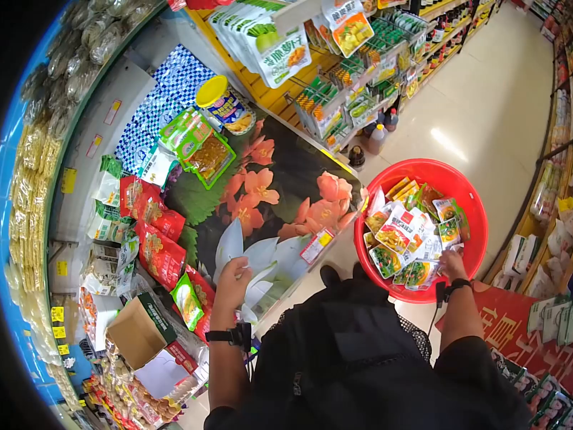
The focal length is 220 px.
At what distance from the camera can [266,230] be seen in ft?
1.93

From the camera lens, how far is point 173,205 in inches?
28.83

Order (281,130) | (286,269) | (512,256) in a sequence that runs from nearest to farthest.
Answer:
(286,269) < (281,130) < (512,256)

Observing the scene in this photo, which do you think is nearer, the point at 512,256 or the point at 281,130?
the point at 281,130

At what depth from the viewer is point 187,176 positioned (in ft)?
2.34

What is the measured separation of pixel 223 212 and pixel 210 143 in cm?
23.2

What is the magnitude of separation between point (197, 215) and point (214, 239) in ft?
0.36

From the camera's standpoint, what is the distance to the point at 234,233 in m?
0.61

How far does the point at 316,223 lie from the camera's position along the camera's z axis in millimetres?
537

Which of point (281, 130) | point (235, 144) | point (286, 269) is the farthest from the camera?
point (235, 144)

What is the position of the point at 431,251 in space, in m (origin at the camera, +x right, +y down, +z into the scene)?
(0.520, 0.135, 0.665)

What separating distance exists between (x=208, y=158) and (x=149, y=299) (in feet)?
1.65

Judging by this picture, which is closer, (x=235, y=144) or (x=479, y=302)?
(x=235, y=144)

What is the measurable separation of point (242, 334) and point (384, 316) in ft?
0.99

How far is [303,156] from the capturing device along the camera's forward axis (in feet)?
1.90

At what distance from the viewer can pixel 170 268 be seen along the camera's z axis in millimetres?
636

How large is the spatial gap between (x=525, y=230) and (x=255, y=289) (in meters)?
1.72

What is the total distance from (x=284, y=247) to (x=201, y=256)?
11.00 inches

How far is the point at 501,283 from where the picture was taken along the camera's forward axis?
0.80 metres

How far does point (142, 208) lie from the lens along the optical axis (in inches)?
28.23

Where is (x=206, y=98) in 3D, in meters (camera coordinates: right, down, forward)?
(-0.224, -0.301, 0.497)

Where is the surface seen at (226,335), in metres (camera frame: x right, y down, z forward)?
(-0.132, 0.240, 0.389)
